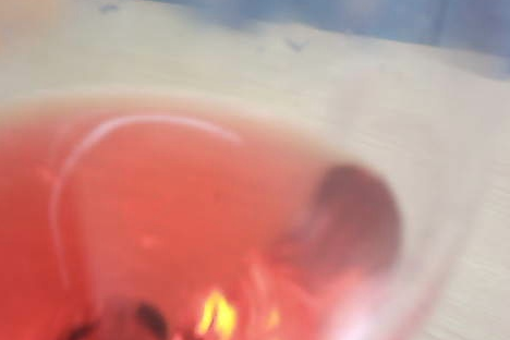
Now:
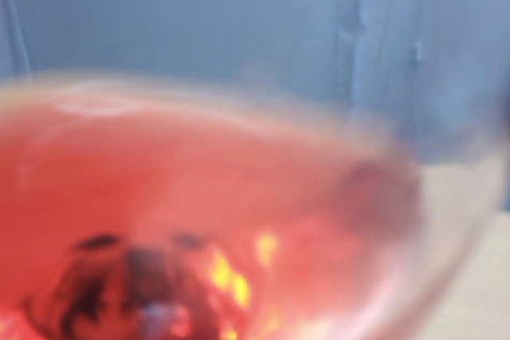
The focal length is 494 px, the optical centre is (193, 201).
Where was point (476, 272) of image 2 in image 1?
out of view
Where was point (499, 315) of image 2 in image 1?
out of view
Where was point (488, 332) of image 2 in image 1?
out of view
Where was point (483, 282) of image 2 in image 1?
out of view
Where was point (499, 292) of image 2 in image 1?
out of view
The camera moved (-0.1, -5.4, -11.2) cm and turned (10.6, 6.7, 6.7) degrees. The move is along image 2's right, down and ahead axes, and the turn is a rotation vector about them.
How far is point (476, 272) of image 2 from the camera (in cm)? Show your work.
In image 1: out of view, so can't triangulate
Estimated depth ≈ 44.4 cm
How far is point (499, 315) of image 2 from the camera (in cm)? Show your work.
In image 1: out of view, so can't triangulate
Estimated depth ≈ 38.6 cm
